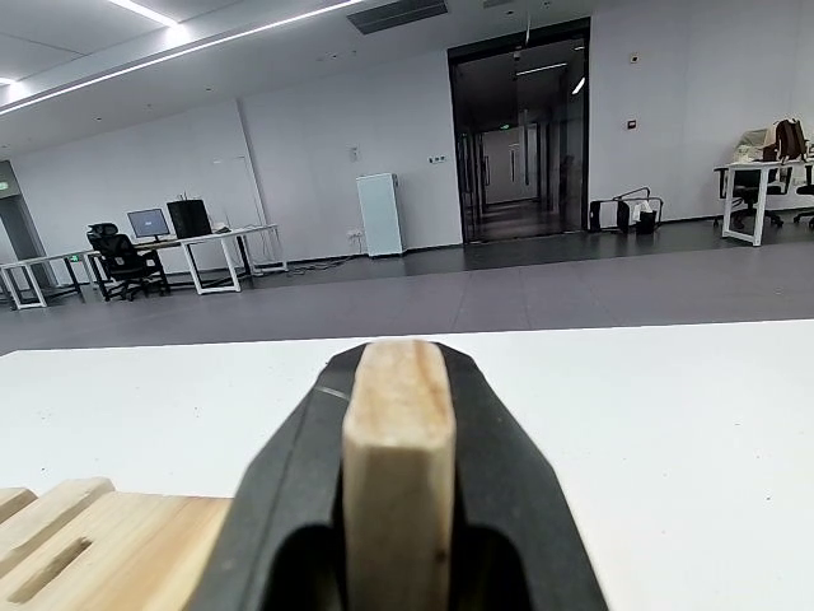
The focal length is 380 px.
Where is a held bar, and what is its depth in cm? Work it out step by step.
Position in the image: (398, 484)
Edges: (342, 474), (454, 474)
Size in pixels = 454 - 342 = 112 px
True size ≈ 1.7 cm
Distance = focal length · true size / size in pixels = 380 · 1.7 / 112 = 5.8 cm
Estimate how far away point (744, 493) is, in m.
0.190
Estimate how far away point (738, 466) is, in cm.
20.7
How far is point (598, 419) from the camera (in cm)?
26.2
